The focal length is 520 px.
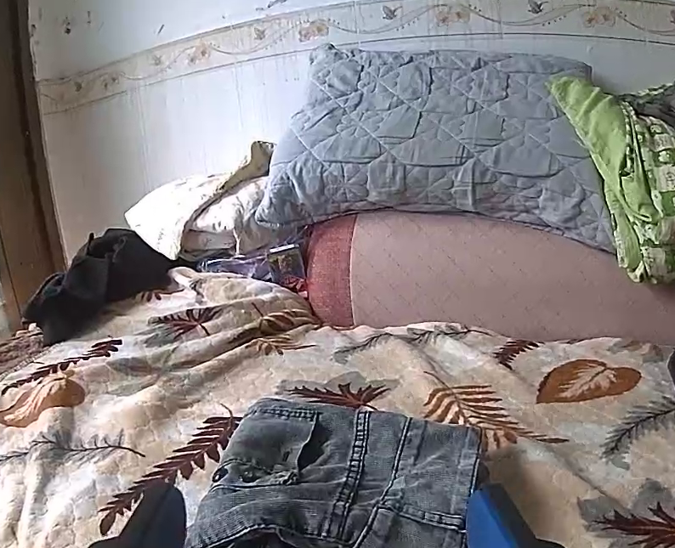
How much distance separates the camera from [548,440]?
0.496 meters

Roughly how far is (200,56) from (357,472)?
43.65 inches

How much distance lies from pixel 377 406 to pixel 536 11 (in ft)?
2.765

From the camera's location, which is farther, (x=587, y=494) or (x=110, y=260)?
(x=110, y=260)

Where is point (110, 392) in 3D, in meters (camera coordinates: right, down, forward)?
(-0.305, 0.153, 0.643)

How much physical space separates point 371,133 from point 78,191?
988 millimetres

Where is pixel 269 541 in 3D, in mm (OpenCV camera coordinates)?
(-45, 179, 317)

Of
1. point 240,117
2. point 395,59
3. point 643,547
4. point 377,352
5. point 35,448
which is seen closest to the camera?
point 643,547

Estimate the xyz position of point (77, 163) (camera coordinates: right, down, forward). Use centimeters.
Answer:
(-75.6, -34.9, 138.8)

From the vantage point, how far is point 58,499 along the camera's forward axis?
0.432m

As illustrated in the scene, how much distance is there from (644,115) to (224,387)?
760mm

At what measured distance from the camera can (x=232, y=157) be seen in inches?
48.33

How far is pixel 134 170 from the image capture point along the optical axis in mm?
1331

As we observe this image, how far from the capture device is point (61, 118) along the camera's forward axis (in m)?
1.365

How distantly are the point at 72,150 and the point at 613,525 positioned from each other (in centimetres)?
155.5

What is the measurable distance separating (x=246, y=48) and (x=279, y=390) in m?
0.852

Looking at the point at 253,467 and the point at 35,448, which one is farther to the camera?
the point at 35,448

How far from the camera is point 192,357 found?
729 millimetres

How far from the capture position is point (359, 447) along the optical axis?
433 millimetres

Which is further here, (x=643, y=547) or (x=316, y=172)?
(x=316, y=172)

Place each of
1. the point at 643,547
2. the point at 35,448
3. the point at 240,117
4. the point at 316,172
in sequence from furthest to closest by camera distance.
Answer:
the point at 240,117, the point at 316,172, the point at 35,448, the point at 643,547

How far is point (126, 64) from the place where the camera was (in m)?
1.253

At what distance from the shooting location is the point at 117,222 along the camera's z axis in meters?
1.392
